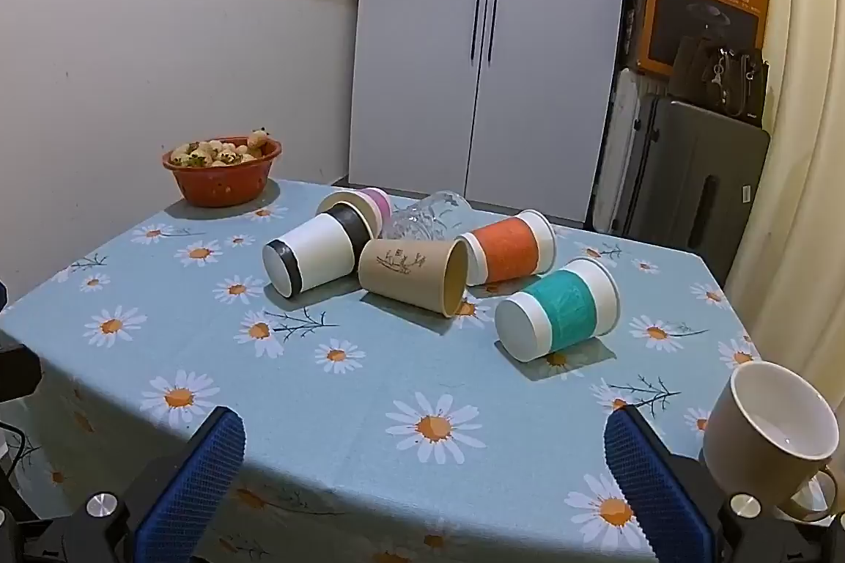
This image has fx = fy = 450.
- Were the wrist camera rolled upside down about its lens axis, would the brown paper cup located at (416, 273) show up to the right or left of the beige mug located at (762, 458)?
A: right B: left
- A
- Suppose the beige mug moved straight down the image without any sideways drift. Would it end up in the right half of the frame?
A: yes B: no
- A
- If you crop this photo a little at a time from the bottom edge, which of the beige mug or the brown paper cup located at (416, 273) gets cut off first?
A: the beige mug B: the brown paper cup
- A
- Starting a slow upward pan at the bottom of the picture, which would a viewer see before the other: the beige mug or the teal-sleeved cup located at (574, 306)?
A: the beige mug B: the teal-sleeved cup
- A
- Dragging the mouse pointer from the brown paper cup located at (416, 273) to the teal-sleeved cup located at (574, 306) in this image, which way would it move, right or left?
A: left B: right
- B
